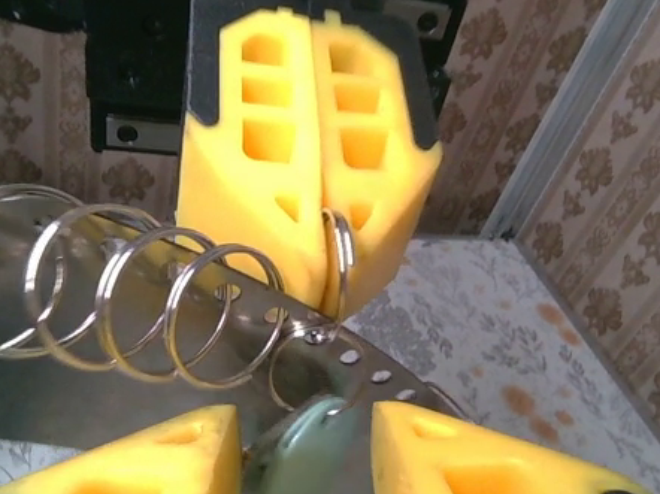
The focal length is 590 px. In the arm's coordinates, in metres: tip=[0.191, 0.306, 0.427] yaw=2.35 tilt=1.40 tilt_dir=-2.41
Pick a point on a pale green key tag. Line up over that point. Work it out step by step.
Pale green key tag: pixel (303, 463)
Where the gripper would land: (305, 435)
Offset right in the image ≈ 0.001 m
Offset up in the image ≈ -0.001 m
Image right, in the arm's axes = (cos(yaw), sin(yaw)) = (cos(2.35), sin(2.35)) = (-0.703, 0.711)
Image up, in the arm's axes = (-sin(yaw), cos(yaw)) = (-0.711, -0.703)
Move = offset right × image right + offset up × image up = 0.001 × (-0.703, 0.711) + (-0.001) × (-0.711, -0.703) = (0.000, 0.001) m
New position = tip + move = (0.191, 0.306) + (0.000, 0.001) = (0.191, 0.307) m
Distance to move = √(0.000² + 0.001²) = 0.001 m
Lined up to begin with (within 0.02 m)? 0.001 < 0.02, so yes
